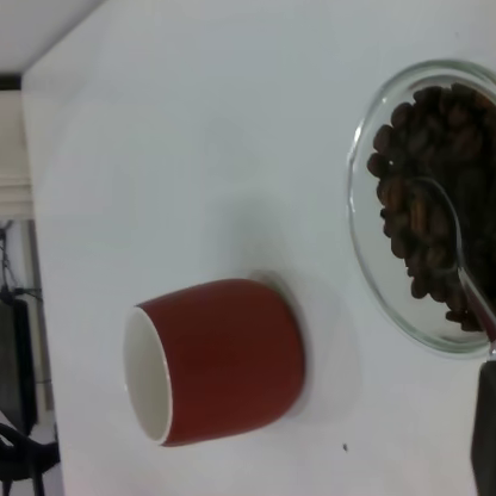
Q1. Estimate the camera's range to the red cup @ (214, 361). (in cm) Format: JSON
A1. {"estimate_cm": 39.4}

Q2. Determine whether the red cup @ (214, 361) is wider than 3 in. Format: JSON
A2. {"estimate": true}

